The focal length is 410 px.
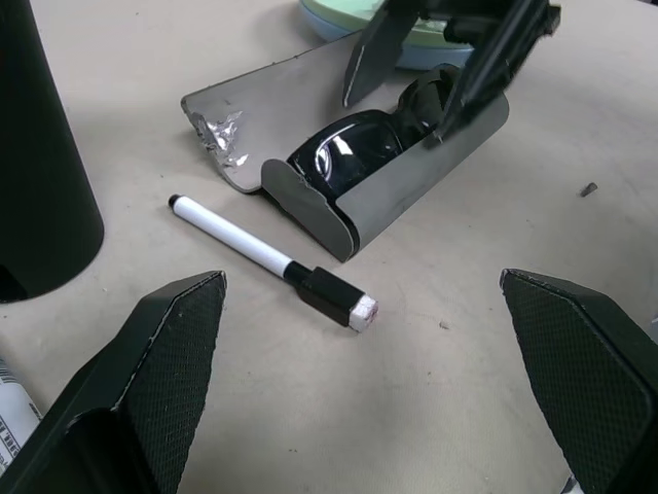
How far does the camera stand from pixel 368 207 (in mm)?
185

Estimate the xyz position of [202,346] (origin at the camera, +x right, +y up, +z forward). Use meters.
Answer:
(-0.027, -0.021, 0.087)

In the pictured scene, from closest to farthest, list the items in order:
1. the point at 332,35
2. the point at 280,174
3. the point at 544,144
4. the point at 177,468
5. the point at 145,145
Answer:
the point at 177,468 → the point at 280,174 → the point at 145,145 → the point at 544,144 → the point at 332,35

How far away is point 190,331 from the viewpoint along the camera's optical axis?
0.267 ft

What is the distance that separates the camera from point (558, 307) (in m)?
0.078

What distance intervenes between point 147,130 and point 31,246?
4.51 inches

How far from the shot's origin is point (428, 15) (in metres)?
0.234

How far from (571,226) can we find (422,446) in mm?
149

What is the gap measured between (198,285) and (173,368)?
0.84 inches

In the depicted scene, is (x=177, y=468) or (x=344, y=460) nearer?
(x=177, y=468)

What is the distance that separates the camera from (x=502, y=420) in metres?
0.140

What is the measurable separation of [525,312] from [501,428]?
68 millimetres

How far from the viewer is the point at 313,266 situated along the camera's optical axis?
18.1 centimetres

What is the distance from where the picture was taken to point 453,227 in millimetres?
205

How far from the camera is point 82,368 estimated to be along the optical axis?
0.064 meters

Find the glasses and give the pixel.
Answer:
[361,155]

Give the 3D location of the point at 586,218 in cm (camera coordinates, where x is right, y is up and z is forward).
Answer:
(14.1, 1.6, 22.0)

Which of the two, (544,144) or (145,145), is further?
(544,144)
